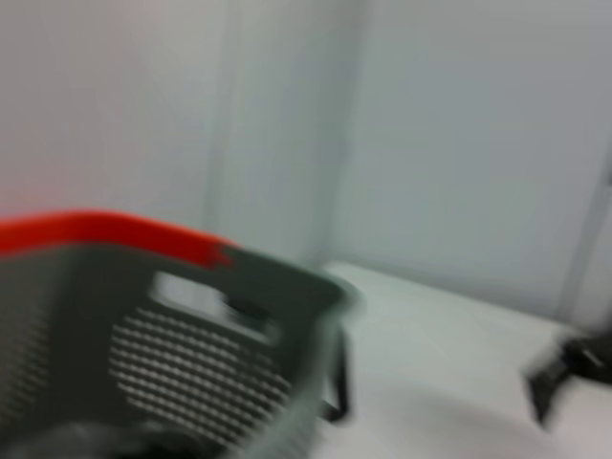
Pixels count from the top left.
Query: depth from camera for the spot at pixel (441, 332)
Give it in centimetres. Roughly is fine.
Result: 76 centimetres
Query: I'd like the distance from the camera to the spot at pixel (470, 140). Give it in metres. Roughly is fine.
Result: 0.88 metres
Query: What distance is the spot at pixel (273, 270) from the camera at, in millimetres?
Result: 395 millimetres
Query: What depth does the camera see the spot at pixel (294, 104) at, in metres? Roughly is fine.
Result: 0.76 metres
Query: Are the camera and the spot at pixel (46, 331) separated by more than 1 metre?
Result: no
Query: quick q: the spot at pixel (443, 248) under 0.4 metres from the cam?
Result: no
